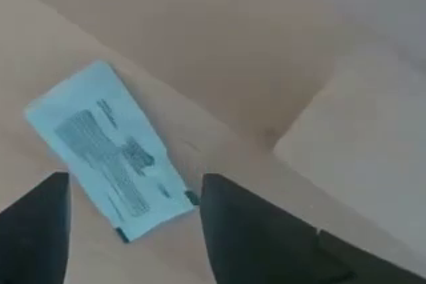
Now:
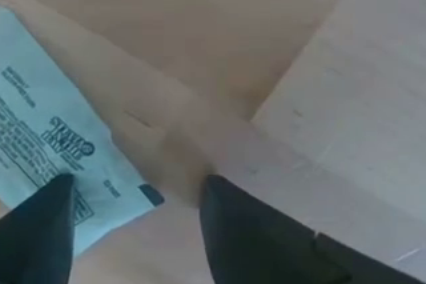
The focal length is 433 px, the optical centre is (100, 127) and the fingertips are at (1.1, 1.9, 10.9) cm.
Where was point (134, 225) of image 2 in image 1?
[178, 220]
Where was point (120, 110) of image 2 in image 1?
[174, 135]
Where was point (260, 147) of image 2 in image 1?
[275, 170]
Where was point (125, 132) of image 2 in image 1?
[177, 151]
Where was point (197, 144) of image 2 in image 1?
[228, 164]
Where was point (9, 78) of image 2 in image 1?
[102, 107]
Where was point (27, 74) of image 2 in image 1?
[114, 105]
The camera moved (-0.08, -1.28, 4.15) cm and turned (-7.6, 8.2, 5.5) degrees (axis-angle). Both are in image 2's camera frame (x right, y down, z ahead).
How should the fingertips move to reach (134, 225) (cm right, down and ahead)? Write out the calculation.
Match in image 1: (178, 220)
Lens distortion: small
Corrected for the turn = (178, 220) rotated by (7.6, -8.2, -5.5) degrees = (120, 156)
Shift in y = 156 − 225 = -69 px
Pixels from centre = 156 − 127 = 29 px
Depth = (focal length × move down − pixels from centre × move ahead) / shift = (433 × (-1.28) − 29 × 4.15) / (-69) = (-554.24 − 120.35) / (-69) = -674.59 / (-69) = 9.8 cm
Right of the camera = (x − centre x) × depth / focal length = (134 − 100) × 9.8 / 433 = 0.8 cm
Down from the camera = (y − centre y) × depth / focal length = (225 − 127) × 9.8 / 433 = 2.2 cm
From the fingertips = (right, down, depth) − fingertips = (0.8, 2.2, 9.8) − (1.1, 1.9, 10.9) = (-0.3, 0.3, -1.1) cm
If I closed now, would that point be between the fingertips? yes
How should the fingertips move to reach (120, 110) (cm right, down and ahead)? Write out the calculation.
Match in image 1: (174, 135)
Lens distortion: small
Corrected for the turn = (174, 135) rotated by (7.6, -8.2, -5.5) degrees = (109, 73)
Shift in y = 73 − 110 = -37 px
Pixels from centre = 73 − 127 = -54 px
Depth = (focal length × move down − pixels from centre × move ahead) / shift = (433 × (-1.28) − (-54) × 4.15) / (-37) = (-554.24 − (-224.1)) / (-37) = -330.14 / (-37) = 8.9 cm
Right of the camera = (x − centre x) × depth / focal length = (120 − 100) × 8.9 / 433 = 0.4 cm
Down from the camera = (y − centre y) × depth / focal length = (110 − 127) × 8.9 / 433 = -0.3 cm
From the fingertips = (right, down, depth) − fingertips = (0.4, -0.3, 8.9) − (1.1, 1.9, 10.9) = (-0.7, -2.2, -2.0) cm
If I closed now, would that point be between the fingertips? no
